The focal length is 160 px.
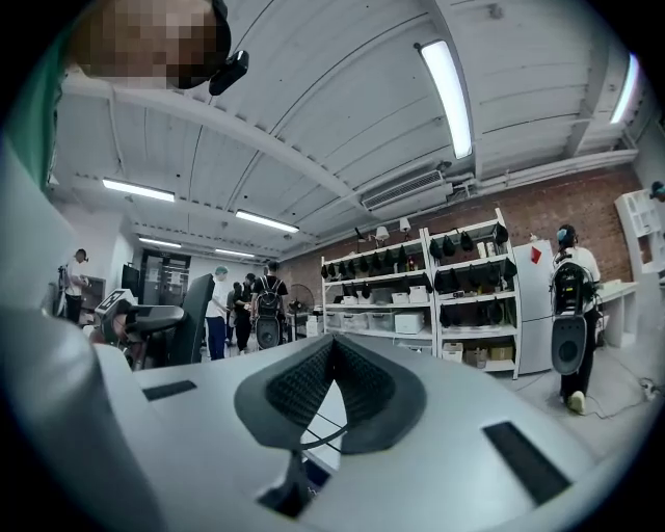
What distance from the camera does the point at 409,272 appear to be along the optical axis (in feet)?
7.006

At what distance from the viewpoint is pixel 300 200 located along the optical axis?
2.942 metres

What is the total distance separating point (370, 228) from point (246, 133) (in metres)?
2.878

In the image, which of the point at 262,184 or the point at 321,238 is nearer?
the point at 262,184

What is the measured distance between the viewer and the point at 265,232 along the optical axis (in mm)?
4272

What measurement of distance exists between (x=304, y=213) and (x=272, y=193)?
938mm

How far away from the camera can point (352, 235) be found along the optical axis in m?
3.869

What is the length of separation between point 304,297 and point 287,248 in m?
3.091

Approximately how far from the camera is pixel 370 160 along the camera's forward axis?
2.008 meters

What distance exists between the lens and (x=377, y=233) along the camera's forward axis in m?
2.647

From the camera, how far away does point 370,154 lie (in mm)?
1886

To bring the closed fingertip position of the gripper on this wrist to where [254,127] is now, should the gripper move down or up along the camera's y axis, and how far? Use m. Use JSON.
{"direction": "up", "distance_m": 1.554}

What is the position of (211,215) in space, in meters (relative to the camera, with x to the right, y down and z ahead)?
(-2.773, -1.034, 2.980)

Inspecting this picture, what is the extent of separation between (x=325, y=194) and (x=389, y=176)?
1.197m

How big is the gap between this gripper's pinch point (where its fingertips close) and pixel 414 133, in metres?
2.341

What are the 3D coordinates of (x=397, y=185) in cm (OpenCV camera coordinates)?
(98.4, -117.1, 220.6)

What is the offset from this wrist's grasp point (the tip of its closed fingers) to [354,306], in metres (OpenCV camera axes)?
(0.383, 0.747, 2.626)

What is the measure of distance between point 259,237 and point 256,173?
2.827 meters

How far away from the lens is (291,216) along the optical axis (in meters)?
3.567

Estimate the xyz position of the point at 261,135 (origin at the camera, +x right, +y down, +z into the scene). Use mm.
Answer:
(-814, -1414, 1404)

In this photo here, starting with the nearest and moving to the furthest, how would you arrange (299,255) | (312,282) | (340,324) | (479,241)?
(479,241), (340,324), (312,282), (299,255)

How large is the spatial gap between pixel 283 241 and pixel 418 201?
411.1cm

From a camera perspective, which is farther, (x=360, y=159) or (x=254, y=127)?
(x=360, y=159)

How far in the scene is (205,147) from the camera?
56.46 inches

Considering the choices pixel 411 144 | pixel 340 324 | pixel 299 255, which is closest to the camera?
pixel 411 144

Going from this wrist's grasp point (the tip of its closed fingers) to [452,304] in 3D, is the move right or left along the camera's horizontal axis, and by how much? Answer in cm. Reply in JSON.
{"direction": "right", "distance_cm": 159.9}

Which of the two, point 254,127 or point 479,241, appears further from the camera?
point 479,241
